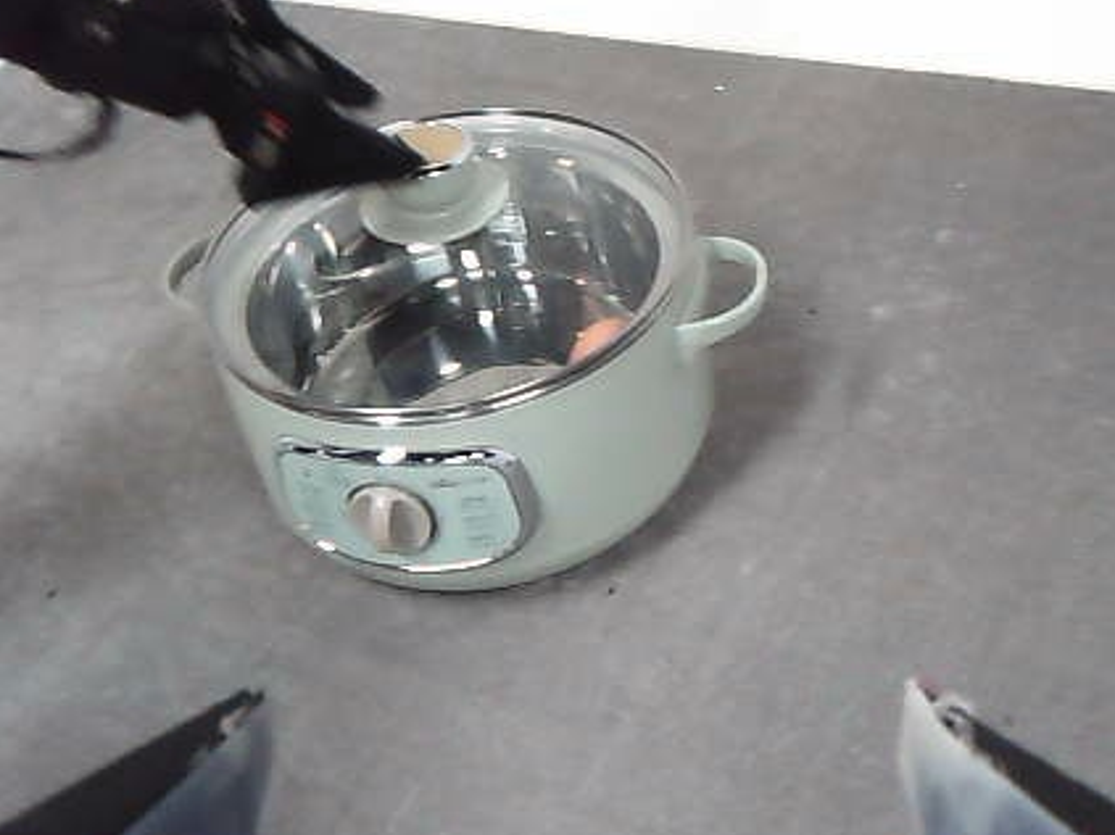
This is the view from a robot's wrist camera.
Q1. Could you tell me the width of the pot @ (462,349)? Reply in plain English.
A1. Maybe 23.4 centimetres.

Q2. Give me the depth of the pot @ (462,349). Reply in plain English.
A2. Roughly 68.7 centimetres from the viewpoint.

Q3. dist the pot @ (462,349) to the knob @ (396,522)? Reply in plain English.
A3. roughly 18.4 centimetres

